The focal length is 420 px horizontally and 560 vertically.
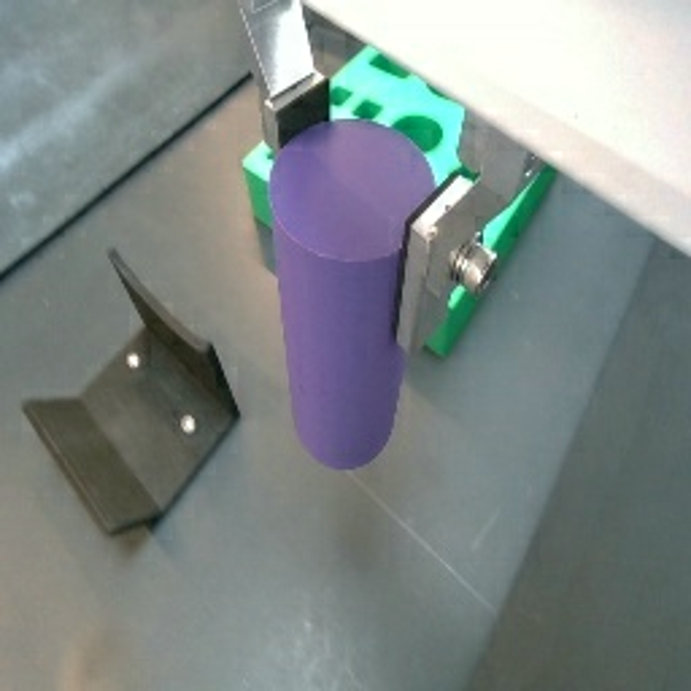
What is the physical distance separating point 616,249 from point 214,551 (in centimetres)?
39.4

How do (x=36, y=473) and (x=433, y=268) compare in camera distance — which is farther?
(x=36, y=473)

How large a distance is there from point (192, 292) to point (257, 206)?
91mm

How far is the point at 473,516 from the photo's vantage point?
286 mm

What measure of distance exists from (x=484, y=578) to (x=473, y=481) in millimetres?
49

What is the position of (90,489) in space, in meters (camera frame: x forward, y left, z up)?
(0.280, 0.166, -0.073)

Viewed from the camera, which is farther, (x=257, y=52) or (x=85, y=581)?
(x=85, y=581)

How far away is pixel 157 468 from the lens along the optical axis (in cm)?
31.4

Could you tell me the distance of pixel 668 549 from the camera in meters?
0.21

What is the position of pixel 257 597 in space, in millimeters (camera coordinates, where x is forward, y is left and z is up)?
(274, 52, -124)

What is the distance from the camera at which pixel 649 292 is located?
0.34 m

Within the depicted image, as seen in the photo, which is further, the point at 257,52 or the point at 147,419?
the point at 147,419

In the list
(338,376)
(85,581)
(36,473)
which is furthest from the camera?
(36,473)

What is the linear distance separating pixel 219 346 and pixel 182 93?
11.69 inches

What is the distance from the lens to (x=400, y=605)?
0.869ft

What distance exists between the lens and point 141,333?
0.37 m

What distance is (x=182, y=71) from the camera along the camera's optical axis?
52.4 centimetres

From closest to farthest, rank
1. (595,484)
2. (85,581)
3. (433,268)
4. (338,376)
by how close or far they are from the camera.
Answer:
(433,268) < (338,376) < (595,484) < (85,581)

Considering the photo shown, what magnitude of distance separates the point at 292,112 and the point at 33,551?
1.025 ft

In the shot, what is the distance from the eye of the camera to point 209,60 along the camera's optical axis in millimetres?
542

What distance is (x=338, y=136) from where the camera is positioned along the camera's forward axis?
0.14 m

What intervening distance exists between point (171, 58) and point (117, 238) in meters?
0.20

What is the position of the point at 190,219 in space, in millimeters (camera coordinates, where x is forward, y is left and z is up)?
(449, 157, 101)
